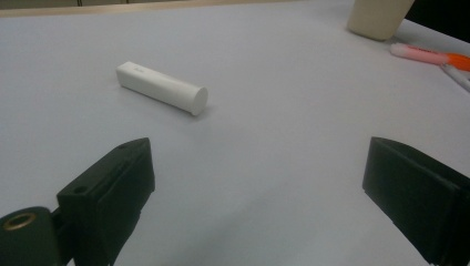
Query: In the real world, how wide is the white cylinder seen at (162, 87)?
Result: 23 millimetres.
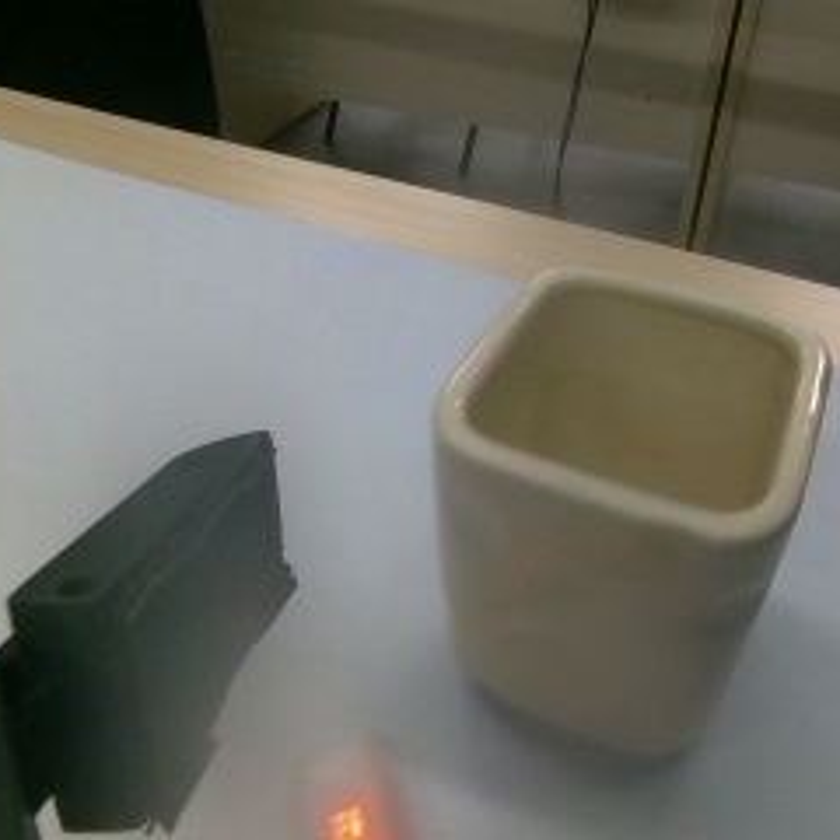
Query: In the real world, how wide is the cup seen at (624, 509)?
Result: 74 millimetres.
